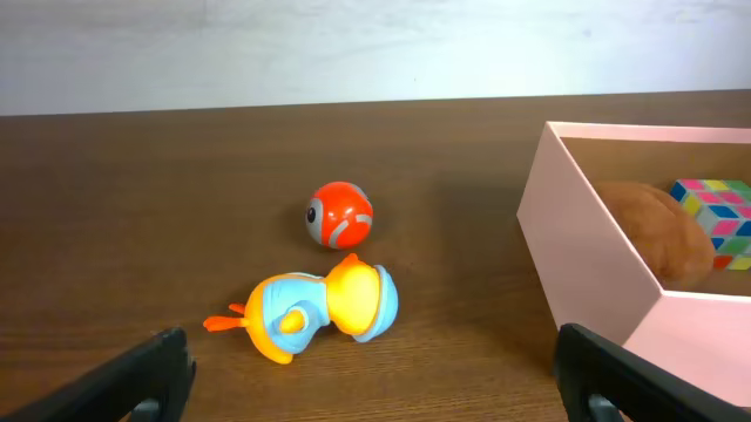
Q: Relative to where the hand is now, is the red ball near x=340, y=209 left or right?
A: left
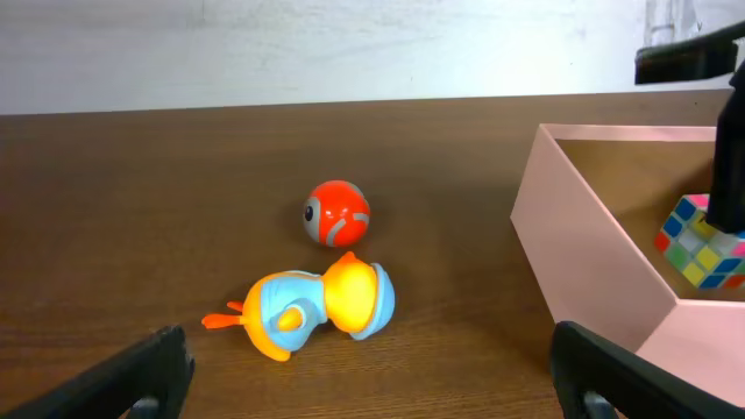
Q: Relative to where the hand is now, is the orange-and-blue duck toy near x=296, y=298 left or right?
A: left
